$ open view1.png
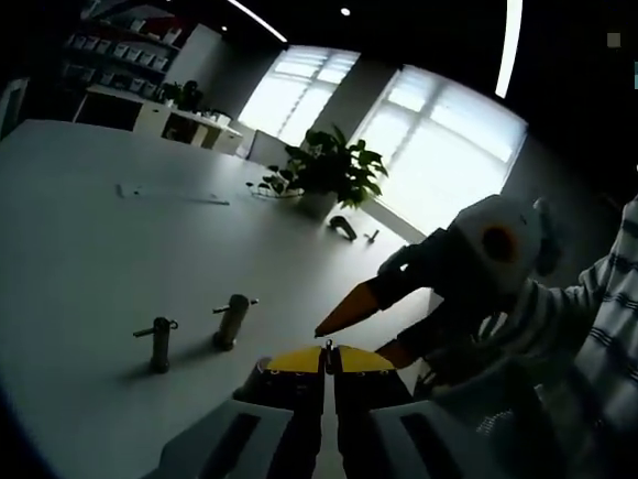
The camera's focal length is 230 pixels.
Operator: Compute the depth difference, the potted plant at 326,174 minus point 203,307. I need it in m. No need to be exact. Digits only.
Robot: 0.6
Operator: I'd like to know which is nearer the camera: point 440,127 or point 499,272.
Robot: point 499,272
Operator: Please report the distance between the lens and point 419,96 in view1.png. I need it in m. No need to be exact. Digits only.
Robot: 2.2
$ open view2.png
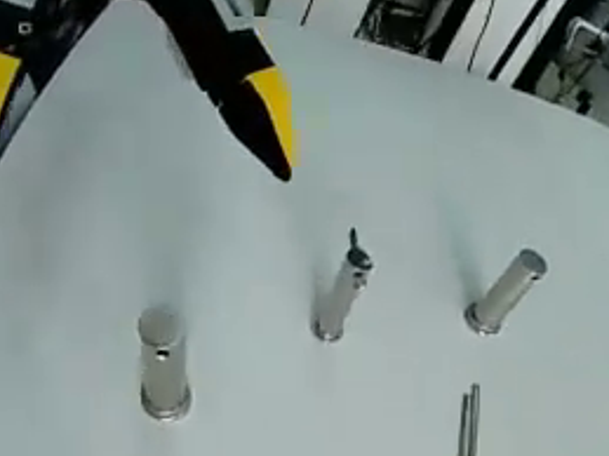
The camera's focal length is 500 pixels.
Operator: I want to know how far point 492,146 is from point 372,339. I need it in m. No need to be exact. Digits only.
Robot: 0.3
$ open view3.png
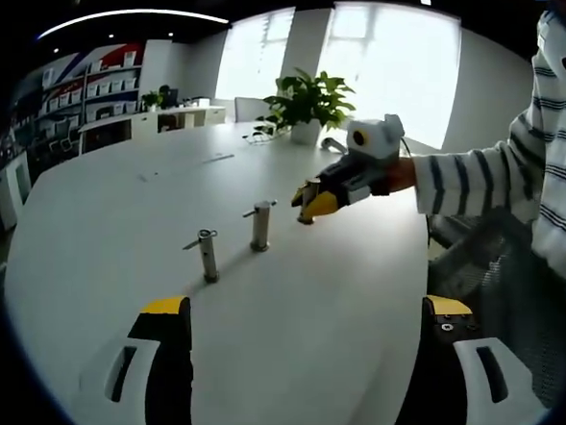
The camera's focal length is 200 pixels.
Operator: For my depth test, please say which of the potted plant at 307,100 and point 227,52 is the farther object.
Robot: point 227,52
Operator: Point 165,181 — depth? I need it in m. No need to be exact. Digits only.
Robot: 0.4
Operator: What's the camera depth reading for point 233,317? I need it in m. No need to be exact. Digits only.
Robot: 0.2
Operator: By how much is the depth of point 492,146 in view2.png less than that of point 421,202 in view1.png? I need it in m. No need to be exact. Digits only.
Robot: 1.8
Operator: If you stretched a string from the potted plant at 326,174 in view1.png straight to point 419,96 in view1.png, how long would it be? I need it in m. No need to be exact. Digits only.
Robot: 2.4
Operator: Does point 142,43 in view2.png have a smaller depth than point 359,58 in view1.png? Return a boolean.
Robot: true
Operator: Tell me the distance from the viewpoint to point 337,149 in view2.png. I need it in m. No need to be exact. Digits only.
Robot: 0.4
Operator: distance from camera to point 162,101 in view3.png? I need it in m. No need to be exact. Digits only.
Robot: 2.7
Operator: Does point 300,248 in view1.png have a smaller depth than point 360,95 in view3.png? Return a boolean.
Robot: true
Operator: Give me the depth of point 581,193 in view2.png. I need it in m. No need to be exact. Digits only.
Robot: 0.5
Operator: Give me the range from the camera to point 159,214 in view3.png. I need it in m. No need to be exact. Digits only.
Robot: 0.3
